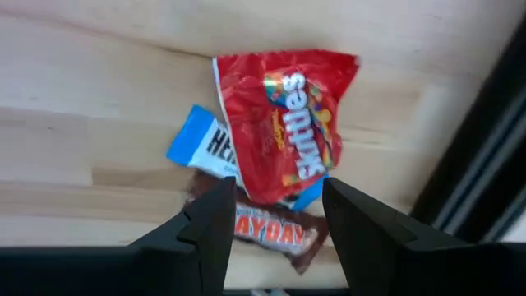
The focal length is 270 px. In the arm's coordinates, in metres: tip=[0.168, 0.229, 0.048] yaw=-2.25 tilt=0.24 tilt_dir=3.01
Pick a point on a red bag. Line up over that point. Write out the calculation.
Red bag: at (283, 123)
Spot straight below the gripper: (274, 148)
Gap right in the image ≈ 0.004 m
Gap up in the image ≈ 0.012 m
Image right, in the arm's axes = (cos(yaw), sin(yaw)) = (cos(-2.25), sin(-2.25)) = (-0.628, -0.778)
Image up, in the arm's axes = (-sin(yaw), cos(yaw)) = (0.778, -0.628)
Move = gap right * image right + gap up * image up = 0.004 * (-0.628, -0.778) + 0.012 * (0.778, -0.628) = (0.007, -0.011) m
New position = tip + move = (0.168, 0.229) + (0.007, -0.011) = (0.175, 0.218) m
Distance to move = sqrt(0.007^2 + (-0.011)^2) = 0.013 m
Lined up already (within 0.02 m)? 0.013 < 0.02, so yes
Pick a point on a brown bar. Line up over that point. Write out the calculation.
Brown bar: at (271, 235)
Spot straight below the gripper: (274, 148)
Gap right in the image ≈ 0.000 m
Gap up in the image ≈ -0.063 m
Image right, in the arm's axes = (cos(yaw), sin(yaw)) = (cos(-2.25), sin(-2.25)) = (-0.628, -0.778)
Image up, in the arm's axes = (-sin(yaw), cos(yaw)) = (0.778, -0.628)
Move = gap right * image right + gap up * image up = 0.000 * (-0.628, -0.778) + (-0.063) * (0.778, -0.628) = (-0.049, 0.040) m
New position = tip + move = (0.168, 0.229) + (-0.049, 0.040) = (0.119, 0.269) m
Distance to move = sqrt((-0.049)^2 + 0.040^2) = 0.063 m
Lined up already (within 0.02 m)? 0.063 >= 0.02, so no
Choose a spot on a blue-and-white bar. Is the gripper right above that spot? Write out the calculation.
Blue-and-white bar: at (199, 148)
Spot straight below the gripper: (274, 148)
Gap right in the image ≈ -0.040 m
Gap up in the image ≈ -0.005 m
Image right, in the arm's axes = (cos(yaw), sin(yaw)) = (cos(-2.25), sin(-2.25)) = (-0.628, -0.778)
Image up, in the arm's axes = (-sin(yaw), cos(yaw)) = (0.778, -0.628)
Move = gap right * image right + gap up * image up = -0.040 * (-0.628, -0.778) + (-0.005) * (0.778, -0.628) = (0.021, 0.034) m
New position = tip + move = (0.168, 0.229) + (0.021, 0.034) = (0.189, 0.263) m
Distance to move = sqrt(0.021^2 + 0.034^2) = 0.040 m
Lined up (within 0.02 m)? 0.040 >= 0.02, so no
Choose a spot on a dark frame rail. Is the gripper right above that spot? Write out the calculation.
Dark frame rail: at (485, 156)
Spot straight below the gripper: (274, 148)
Gap right in the image ≈ 0.138 m
Gap up in the image ≈ -0.022 m
Image right, in the arm's axes = (cos(yaw), sin(yaw)) = (cos(-2.25), sin(-2.25)) = (-0.628, -0.778)
Image up, in the arm's axes = (-sin(yaw), cos(yaw)) = (0.778, -0.628)
Move = gap right * image right + gap up * image up = 0.138 * (-0.628, -0.778) + (-0.022) * (0.778, -0.628) = (-0.104, -0.094) m
New position = tip + move = (0.168, 0.229) + (-0.104, -0.094) = (0.064, 0.135) m
Distance to move = sqrt((-0.104)^2 + (-0.094)^2) = 0.140 m
Lined up (within 0.02 m)? 0.140 >= 0.02, so no
